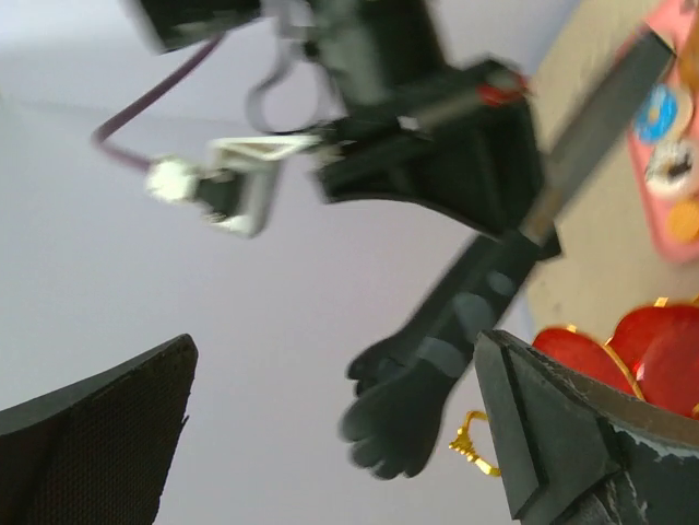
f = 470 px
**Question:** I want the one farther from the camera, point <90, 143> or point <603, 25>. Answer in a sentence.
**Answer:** Measured from the camera, the farther of point <90, 143> and point <603, 25> is point <90, 143>.

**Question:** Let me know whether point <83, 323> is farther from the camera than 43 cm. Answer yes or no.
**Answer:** yes

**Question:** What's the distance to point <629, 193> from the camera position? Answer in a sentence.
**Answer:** The camera is separated from point <629, 193> by 61.7 cm.

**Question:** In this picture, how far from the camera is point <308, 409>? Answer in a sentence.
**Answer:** From the lens, point <308, 409> is about 67.9 cm away.

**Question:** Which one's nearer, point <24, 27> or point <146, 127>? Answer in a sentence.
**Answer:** In the comparison between point <24, 27> and point <146, 127>, the closer to the camera is point <24, 27>.

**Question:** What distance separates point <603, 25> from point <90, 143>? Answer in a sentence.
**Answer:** The direct distance between point <603, 25> and point <90, 143> works out to 85.9 cm.

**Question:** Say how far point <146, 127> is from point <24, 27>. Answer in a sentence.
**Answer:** Going straight from point <146, 127> to point <24, 27> covers 22.0 cm.

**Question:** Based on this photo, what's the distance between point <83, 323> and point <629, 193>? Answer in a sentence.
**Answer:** A straight line from point <83, 323> to point <629, 193> would be 77.7 cm long.

